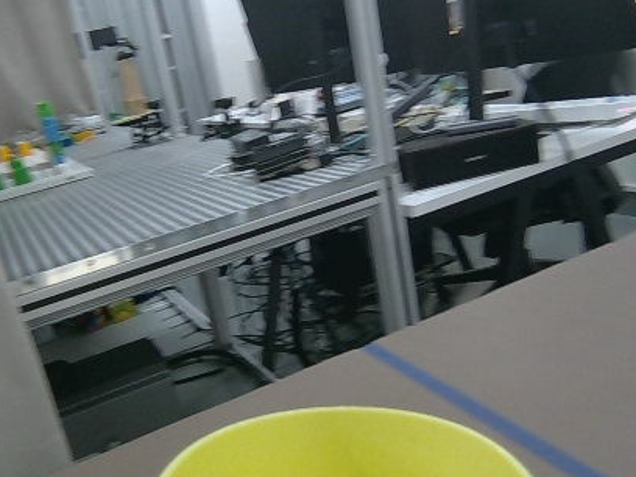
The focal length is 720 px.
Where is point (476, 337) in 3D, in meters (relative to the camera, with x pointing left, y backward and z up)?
(-0.099, -0.456, -0.062)

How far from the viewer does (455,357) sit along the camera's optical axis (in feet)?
1.43

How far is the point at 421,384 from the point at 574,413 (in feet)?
0.29

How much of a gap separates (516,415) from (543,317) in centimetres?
11.4

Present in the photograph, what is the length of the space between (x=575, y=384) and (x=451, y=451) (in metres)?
0.28

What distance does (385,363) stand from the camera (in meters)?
0.45

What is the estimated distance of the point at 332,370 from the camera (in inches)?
18.18

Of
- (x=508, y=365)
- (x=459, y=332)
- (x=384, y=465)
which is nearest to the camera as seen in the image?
(x=384, y=465)

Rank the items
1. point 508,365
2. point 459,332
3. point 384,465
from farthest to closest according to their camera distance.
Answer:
point 459,332, point 508,365, point 384,465

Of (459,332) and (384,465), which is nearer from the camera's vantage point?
(384,465)

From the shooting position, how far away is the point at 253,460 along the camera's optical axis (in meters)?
0.13

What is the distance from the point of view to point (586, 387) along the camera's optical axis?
374 mm

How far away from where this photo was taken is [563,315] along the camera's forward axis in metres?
0.46

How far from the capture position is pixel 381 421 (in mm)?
133

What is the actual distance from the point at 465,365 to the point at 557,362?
0.05m

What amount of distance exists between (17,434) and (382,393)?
433 millimetres

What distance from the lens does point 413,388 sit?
413mm

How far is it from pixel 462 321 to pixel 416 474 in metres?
0.36

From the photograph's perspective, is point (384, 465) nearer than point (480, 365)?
Yes

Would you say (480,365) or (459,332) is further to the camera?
(459,332)

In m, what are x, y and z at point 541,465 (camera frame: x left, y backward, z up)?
(-0.098, -0.321, -0.100)

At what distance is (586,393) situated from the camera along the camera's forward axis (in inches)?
14.49

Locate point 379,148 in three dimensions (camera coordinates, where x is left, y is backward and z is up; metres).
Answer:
(-0.081, -0.957, 0.118)
